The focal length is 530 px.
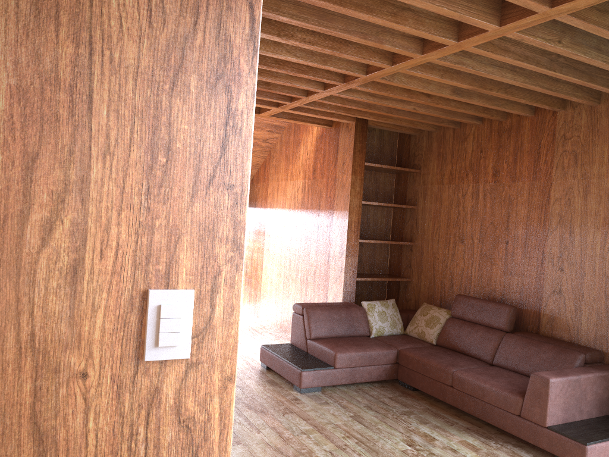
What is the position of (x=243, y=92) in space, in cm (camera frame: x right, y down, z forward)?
(-13, -26, 99)

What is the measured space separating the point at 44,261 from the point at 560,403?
10.5 feet

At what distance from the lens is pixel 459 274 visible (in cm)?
493

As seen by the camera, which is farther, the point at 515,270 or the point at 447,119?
the point at 447,119

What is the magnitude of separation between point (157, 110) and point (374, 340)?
3941mm

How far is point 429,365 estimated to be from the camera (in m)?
4.05

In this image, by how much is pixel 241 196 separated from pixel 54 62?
377 millimetres

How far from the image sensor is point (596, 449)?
2964mm

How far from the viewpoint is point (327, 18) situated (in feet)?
8.84

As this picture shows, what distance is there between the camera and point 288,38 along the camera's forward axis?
2902 mm

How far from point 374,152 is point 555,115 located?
2.01 m

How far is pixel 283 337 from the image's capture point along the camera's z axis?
19.2 ft

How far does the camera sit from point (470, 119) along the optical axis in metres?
4.71

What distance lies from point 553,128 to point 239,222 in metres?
3.80

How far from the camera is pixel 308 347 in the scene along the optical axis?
4490mm

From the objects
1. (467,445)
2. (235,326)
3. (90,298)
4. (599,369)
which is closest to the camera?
(90,298)

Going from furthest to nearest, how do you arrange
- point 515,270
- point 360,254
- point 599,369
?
point 360,254, point 515,270, point 599,369

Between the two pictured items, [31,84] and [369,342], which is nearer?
[31,84]

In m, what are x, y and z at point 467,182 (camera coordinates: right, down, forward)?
(1.43, -0.45, 4.90)

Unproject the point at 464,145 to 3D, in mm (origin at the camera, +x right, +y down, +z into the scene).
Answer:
(1425, -808, 4955)

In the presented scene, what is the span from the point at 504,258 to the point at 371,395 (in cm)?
162

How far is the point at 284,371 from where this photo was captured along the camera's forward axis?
4.21m

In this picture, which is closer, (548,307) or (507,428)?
(507,428)
